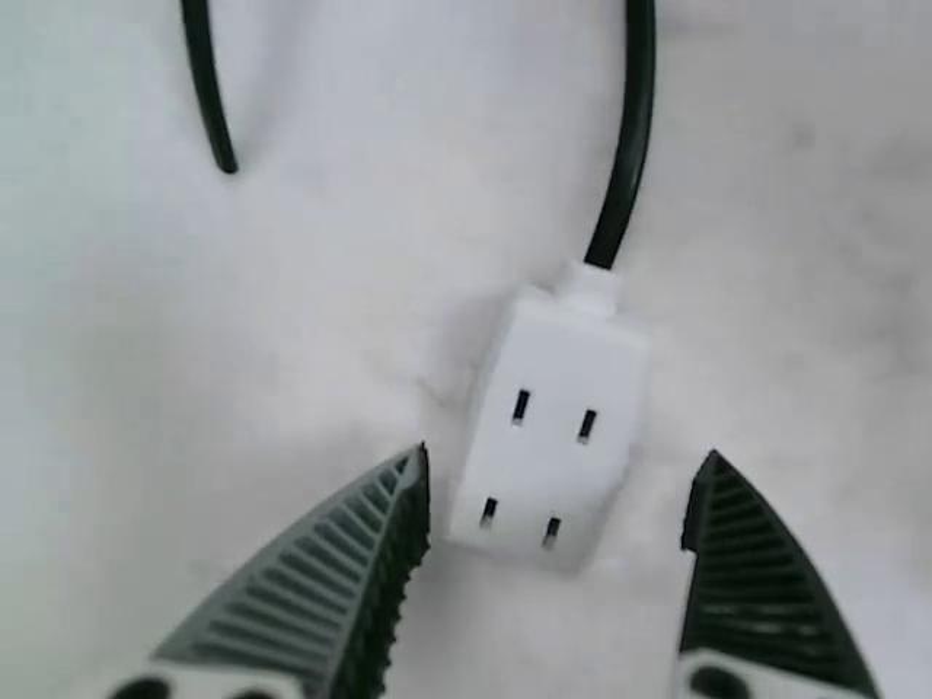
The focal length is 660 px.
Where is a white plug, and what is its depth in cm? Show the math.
Position in the image: (561, 386)
Opposite edges: (517, 557), (594, 269)
Span in pixels = sqrt((594 - 517)^2 + (557 - 269)^2) = 298 px
Actual span: about 6.3 cm
Distance from the camera = focal length * actual span / span in pixels = 660 * 6.3 / 298 = 14.0 cm
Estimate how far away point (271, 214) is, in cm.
13.5
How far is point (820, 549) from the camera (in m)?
0.141
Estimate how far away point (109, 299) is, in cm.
14.4
